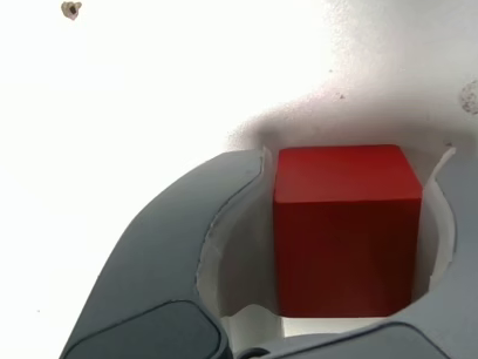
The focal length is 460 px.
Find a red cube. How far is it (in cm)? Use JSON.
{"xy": [346, 201], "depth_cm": 11.3}
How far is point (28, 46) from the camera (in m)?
0.146
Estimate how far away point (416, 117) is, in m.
0.146
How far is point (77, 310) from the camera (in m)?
0.196
